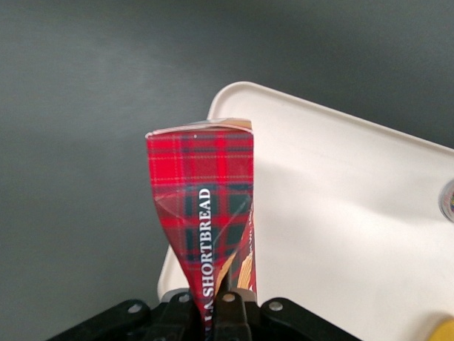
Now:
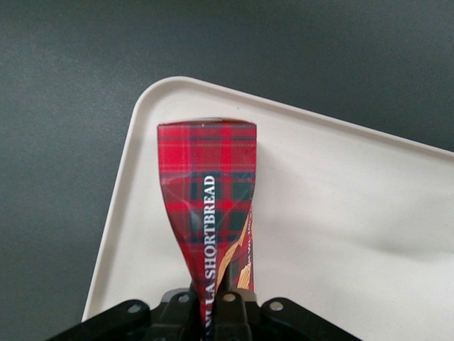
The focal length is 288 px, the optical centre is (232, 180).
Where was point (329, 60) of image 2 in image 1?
[352, 72]
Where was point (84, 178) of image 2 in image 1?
hidden
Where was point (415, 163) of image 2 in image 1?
[411, 151]
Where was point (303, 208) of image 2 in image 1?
[324, 179]
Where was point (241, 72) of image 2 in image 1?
[286, 79]
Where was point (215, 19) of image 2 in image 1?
[270, 40]
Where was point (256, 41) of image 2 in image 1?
[299, 56]
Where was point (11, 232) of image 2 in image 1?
[126, 183]
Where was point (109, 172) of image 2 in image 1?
hidden
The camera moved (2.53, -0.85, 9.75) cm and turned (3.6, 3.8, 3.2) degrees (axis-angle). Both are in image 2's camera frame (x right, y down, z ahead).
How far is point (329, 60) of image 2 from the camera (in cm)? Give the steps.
Match in image 1: (352, 72)
Lens distortion: small
Corrected for the turn = (352, 72) rotated by (-3.6, -3.8, -3.2) degrees = (322, 89)
Shift in y = 89 - 60 = 29 px
Pixels from centre = 89 - 180 = -91 px
Depth = (focal length · move down - pixels from centre · move ahead) / shift = (288 · (-0.85) - (-91) · 9.75) / 29 = (-244.8 - (-887.25)) / 29 = 642.45 / 29 = 22.2 cm
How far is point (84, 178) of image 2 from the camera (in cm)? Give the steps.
Match in image 1: hidden, so can't triangulate
Estimated depth ≈ 21.4 cm
